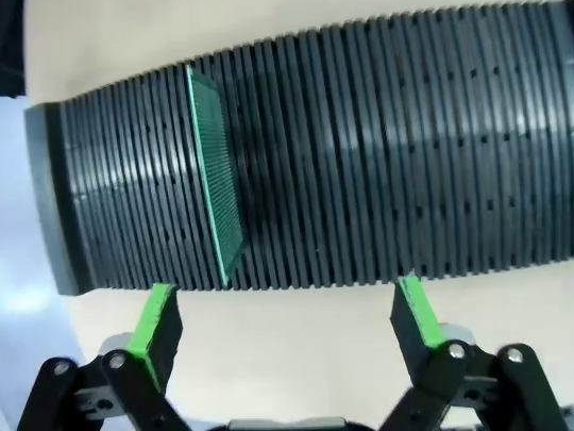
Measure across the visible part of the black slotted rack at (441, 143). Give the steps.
True size ≈ 17.3 cm
Opposite edges: (322, 27), (344, 284)
Size in pixels = √((344 - 322)² + (284 - 27)²) = 258 px
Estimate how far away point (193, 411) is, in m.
0.334
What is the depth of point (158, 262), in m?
0.292
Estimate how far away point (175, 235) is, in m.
0.286
